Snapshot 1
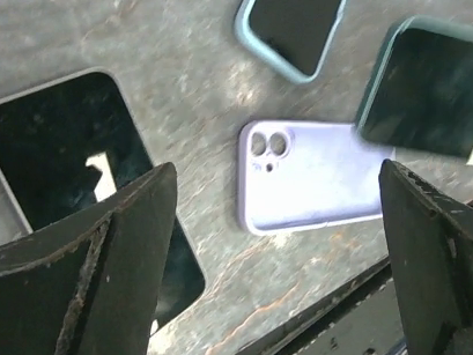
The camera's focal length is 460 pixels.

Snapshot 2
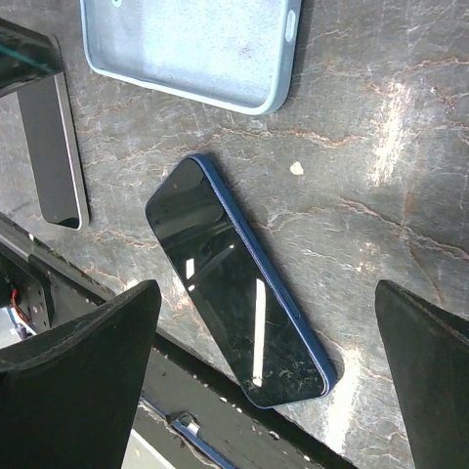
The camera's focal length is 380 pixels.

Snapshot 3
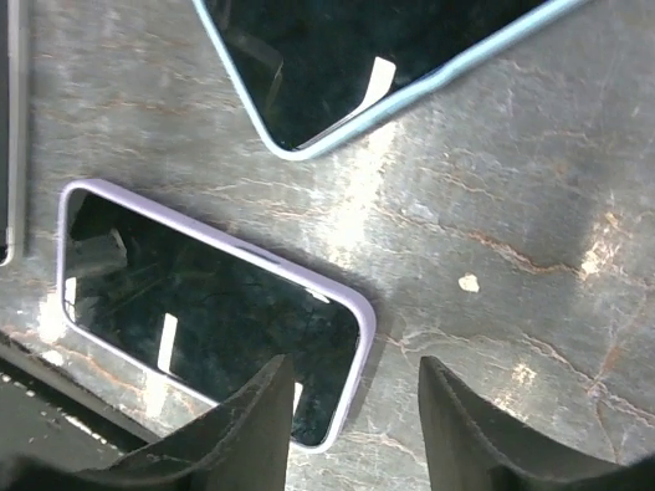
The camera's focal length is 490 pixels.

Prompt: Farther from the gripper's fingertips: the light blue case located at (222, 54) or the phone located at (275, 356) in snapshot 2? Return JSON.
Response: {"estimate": "light blue case"}

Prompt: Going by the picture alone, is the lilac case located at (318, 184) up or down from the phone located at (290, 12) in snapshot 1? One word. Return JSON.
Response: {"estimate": "down"}

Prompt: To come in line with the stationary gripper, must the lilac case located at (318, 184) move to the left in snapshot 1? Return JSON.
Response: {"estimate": true}

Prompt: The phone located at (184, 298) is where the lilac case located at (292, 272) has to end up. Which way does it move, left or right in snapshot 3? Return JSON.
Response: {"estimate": "left"}

